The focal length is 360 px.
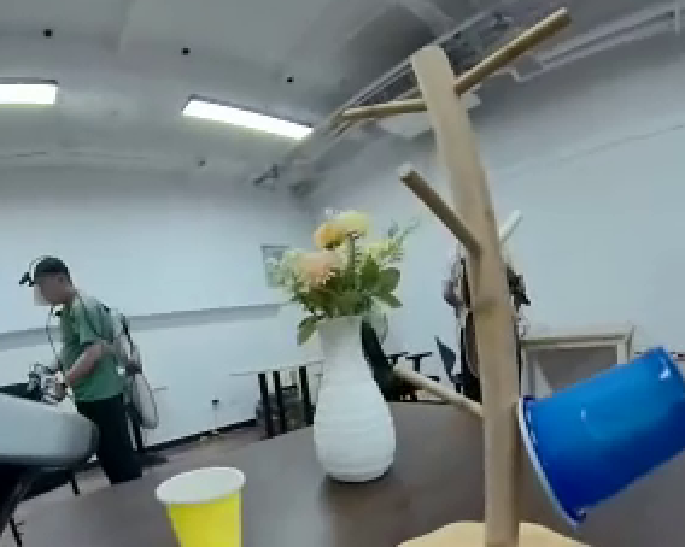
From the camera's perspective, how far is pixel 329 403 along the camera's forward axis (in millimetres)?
416

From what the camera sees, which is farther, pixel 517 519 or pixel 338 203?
pixel 338 203

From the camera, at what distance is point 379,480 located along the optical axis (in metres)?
0.40

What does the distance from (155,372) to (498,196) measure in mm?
3669

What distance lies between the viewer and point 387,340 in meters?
4.17

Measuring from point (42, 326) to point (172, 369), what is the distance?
1369 millimetres

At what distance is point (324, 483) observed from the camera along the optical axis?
1.311ft

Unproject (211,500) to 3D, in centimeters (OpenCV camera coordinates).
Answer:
(-8.8, 15.7, 20.9)

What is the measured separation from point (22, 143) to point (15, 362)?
6.505ft

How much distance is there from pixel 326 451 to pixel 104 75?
3115 millimetres

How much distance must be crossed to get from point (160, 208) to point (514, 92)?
356.7 centimetres

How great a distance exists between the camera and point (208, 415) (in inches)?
138.61

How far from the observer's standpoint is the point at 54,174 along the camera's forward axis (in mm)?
2914

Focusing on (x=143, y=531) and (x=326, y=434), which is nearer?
(x=143, y=531)

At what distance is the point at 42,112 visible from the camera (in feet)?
8.02

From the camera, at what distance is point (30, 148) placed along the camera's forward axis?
251.5 centimetres

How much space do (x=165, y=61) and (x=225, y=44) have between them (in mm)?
496

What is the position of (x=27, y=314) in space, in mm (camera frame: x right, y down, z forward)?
(-2753, 205, 2491)

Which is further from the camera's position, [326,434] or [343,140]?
[343,140]

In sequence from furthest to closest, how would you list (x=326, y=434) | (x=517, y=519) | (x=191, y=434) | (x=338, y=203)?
(x=338, y=203) > (x=191, y=434) > (x=326, y=434) > (x=517, y=519)

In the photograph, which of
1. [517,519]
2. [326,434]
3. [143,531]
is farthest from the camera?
[326,434]

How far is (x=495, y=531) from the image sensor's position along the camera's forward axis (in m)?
0.18

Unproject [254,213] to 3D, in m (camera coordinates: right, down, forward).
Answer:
(-1.038, -0.758, 4.455)
